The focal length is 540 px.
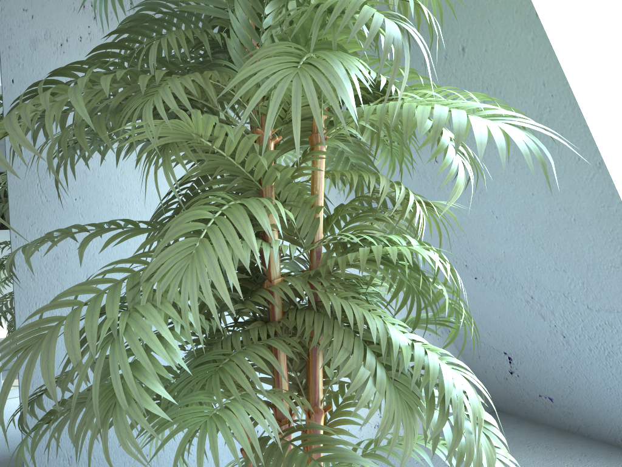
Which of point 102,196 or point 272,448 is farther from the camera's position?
point 102,196

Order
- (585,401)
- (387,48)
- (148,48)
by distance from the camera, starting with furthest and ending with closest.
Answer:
(585,401) → (148,48) → (387,48)

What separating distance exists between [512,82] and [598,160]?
1.06 ft

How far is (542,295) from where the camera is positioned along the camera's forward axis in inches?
80.1

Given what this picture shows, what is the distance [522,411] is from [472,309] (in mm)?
728

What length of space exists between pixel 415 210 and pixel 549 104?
67cm

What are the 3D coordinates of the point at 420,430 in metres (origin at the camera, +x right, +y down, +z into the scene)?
(0.53, 0.95, 2.60)

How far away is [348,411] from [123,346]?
21.6 inches

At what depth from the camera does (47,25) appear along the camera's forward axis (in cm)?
176

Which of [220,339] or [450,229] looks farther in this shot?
[450,229]

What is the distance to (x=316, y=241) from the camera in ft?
3.09

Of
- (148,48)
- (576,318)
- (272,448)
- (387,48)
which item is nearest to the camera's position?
(387,48)

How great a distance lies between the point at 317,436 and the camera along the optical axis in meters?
0.89

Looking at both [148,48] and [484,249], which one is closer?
[148,48]

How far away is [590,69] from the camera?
1.46 m

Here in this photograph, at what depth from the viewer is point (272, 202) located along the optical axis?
922 millimetres

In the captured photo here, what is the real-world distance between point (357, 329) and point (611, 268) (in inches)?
48.7

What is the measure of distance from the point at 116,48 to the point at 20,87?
0.85 metres

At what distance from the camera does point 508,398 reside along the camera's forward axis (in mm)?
2727

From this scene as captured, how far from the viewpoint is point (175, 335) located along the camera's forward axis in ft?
2.41

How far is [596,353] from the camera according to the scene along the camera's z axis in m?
2.04

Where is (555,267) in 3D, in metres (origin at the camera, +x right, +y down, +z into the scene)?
(0.86, 0.12, 1.89)

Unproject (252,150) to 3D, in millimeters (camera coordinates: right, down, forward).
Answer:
(-94, -134, 872)
